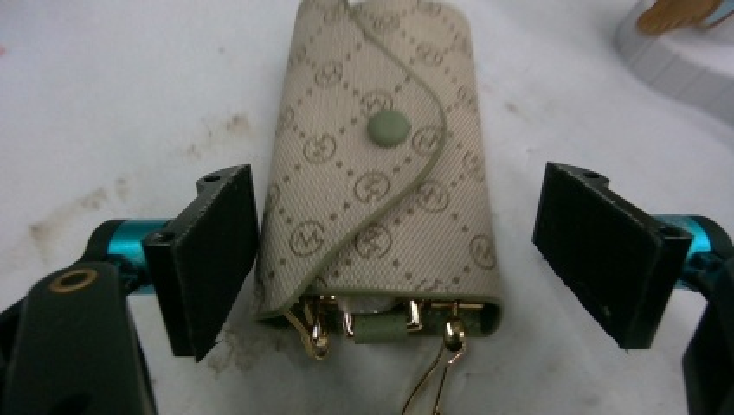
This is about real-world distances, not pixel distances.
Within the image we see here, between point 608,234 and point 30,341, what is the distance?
99 millimetres

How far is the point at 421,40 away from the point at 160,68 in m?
0.103

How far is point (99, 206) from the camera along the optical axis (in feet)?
0.387

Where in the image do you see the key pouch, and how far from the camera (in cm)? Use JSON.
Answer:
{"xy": [381, 163], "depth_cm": 8.6}

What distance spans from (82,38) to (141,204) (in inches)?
3.53

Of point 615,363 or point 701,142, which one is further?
point 701,142

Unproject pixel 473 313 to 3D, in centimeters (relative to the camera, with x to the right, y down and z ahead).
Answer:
(2.7, 2.7, 9.4)

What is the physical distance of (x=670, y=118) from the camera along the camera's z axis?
13.1 cm

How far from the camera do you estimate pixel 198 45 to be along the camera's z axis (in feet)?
0.494

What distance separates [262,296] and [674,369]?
4.08 inches

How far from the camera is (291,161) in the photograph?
9.3 cm

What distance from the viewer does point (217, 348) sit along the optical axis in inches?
3.86

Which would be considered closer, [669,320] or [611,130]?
[669,320]

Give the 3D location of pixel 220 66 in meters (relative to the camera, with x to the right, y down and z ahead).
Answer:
(-0.056, -0.055, 0.145)

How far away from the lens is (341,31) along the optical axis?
0.106 meters

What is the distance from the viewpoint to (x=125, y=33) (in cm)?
15.4

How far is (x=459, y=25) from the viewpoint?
122 millimetres

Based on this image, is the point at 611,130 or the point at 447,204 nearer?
the point at 447,204
